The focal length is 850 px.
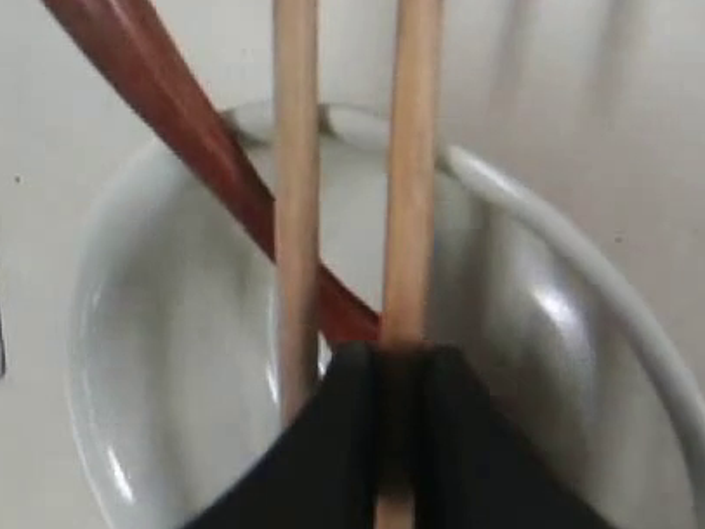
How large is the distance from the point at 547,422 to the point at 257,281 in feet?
0.232

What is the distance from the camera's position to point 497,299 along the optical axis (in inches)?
7.02

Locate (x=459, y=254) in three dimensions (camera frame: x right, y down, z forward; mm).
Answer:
(22, -2, 179)

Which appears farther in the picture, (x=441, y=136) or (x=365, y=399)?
(x=441, y=136)

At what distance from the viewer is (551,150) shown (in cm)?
16.4

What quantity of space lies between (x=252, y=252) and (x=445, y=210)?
45 millimetres

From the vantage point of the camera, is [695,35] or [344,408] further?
[695,35]

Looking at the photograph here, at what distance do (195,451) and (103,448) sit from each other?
0.021 meters

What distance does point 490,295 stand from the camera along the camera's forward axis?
17.9 centimetres

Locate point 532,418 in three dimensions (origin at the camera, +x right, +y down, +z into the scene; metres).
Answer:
(0.038, 0.032, 0.183)

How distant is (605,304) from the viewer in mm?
165

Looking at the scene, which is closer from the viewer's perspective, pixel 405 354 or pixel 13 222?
pixel 405 354

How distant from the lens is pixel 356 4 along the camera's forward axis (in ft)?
0.573

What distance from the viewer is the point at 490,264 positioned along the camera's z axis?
176 millimetres

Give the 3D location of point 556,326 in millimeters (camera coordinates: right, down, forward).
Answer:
(41, 13, 174)

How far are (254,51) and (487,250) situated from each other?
2.75 inches

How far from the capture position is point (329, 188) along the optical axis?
19.3cm

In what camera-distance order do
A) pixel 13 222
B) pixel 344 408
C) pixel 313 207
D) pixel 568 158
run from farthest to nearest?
pixel 13 222
pixel 568 158
pixel 313 207
pixel 344 408

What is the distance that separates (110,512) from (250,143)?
0.095 meters

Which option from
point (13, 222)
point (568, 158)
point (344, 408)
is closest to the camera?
point (344, 408)

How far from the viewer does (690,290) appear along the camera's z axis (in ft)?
0.525

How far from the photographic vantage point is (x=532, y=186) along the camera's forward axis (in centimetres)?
16.9

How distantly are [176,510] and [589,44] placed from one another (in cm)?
13.0
